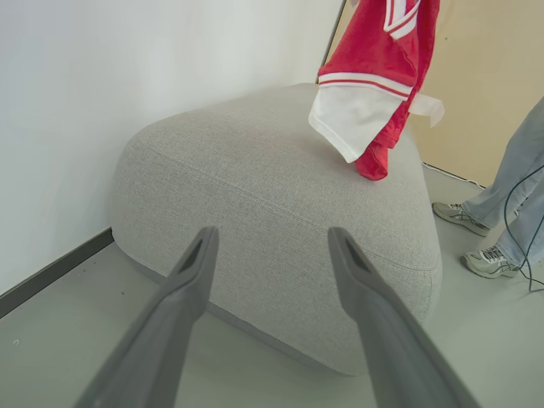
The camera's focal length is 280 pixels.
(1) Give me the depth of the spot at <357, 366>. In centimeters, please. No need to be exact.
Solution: about 42 cm
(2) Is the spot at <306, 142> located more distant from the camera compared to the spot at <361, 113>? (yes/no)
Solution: yes
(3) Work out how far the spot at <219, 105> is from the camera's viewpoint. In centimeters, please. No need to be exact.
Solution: about 58 cm
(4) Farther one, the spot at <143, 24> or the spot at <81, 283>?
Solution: the spot at <81, 283>
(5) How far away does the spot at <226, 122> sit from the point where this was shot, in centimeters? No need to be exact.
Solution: about 49 cm
